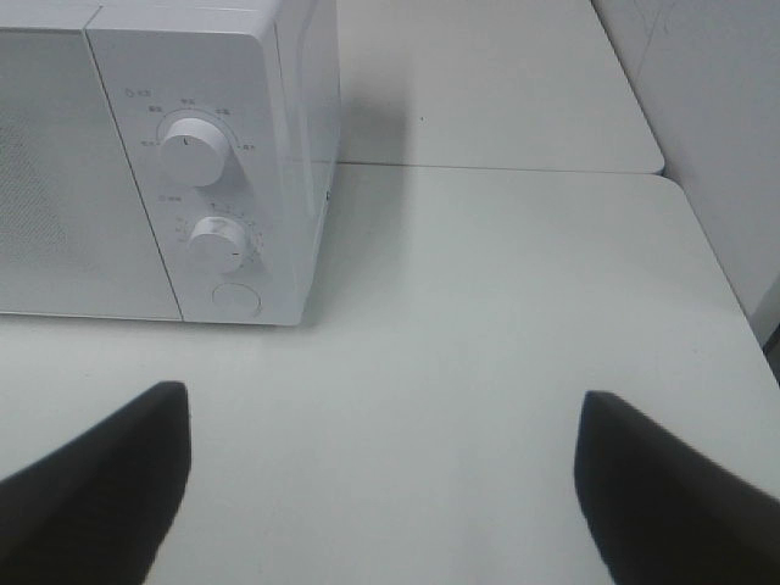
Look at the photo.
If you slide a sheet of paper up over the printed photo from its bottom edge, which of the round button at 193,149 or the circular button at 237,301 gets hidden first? The circular button.
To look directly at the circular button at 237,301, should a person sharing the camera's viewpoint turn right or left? Left.
